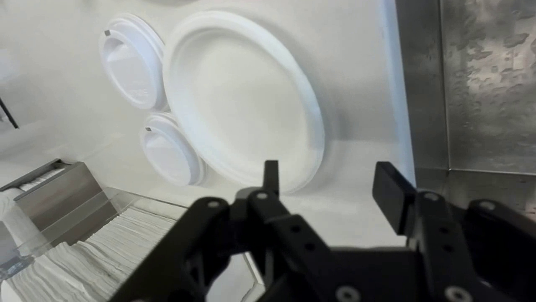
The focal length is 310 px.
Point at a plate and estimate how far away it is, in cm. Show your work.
Location: (247, 100)
Edges: (188, 18), (299, 189)
Span in pixels = √((299 - 188)² + (189 - 18)²) = 204 px
Physical span ≈ 14.8 cm
Depth = focal length × physical span / span in pixels = 310 × 14.8 / 204 = 22.5 cm
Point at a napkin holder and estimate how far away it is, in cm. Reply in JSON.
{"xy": [67, 189], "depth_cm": 53.5}
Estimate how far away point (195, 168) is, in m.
0.314
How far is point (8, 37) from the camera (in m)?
0.442
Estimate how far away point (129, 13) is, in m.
0.261
